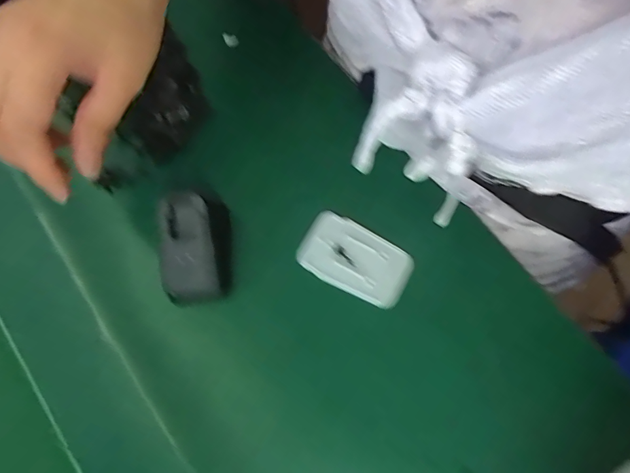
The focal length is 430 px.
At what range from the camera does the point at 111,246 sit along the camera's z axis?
310 millimetres

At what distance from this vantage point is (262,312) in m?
0.348

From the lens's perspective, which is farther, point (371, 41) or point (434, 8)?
point (371, 41)

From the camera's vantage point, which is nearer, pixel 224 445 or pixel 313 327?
pixel 224 445

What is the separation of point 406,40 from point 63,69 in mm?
164

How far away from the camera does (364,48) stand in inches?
9.14

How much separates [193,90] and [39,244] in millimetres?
225

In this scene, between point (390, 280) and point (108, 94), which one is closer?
point (108, 94)

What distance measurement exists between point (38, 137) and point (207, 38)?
17.9 centimetres

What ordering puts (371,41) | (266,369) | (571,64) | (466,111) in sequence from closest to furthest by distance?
(571,64)
(466,111)
(371,41)
(266,369)

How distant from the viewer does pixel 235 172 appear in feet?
1.192

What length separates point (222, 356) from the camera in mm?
328

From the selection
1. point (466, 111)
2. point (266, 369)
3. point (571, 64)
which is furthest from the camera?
point (266, 369)

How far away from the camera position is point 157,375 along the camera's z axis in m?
0.306

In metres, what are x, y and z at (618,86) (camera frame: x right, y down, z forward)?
(0.104, -0.051, 0.143)

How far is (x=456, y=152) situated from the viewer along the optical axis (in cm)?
17.9

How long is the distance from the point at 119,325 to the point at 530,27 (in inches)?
11.52

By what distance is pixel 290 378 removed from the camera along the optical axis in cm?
33.2

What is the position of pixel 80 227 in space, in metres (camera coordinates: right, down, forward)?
(-0.162, -0.006, 0.308)

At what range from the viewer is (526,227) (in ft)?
1.009

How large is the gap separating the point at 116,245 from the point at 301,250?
131 mm

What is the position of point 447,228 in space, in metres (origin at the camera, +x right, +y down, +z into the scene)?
(0.115, -0.006, 0.368)

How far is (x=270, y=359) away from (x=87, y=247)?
0.153 metres
